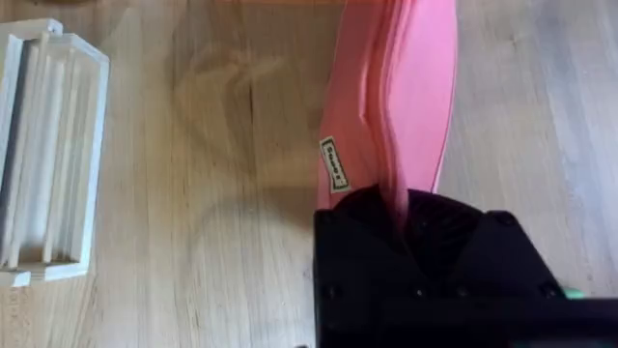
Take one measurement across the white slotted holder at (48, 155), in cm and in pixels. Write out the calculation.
Physical size ~ 18.6 cm
Edges: (55, 20), (55, 279)
Apparent size = 279 - 20 = 259 px
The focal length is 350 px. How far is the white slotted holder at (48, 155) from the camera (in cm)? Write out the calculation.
Distance from the camera = focal length * physical size / apparent size = 350 * 18.6 / 259 = 25.1 cm
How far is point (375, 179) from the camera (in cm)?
16.4
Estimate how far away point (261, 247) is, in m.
0.272
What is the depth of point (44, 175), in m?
0.271
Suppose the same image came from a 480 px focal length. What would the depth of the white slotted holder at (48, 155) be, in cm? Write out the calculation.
Distance from the camera = focal length * physical size / apparent size = 480 * 18.6 / 259 = 34.5 cm
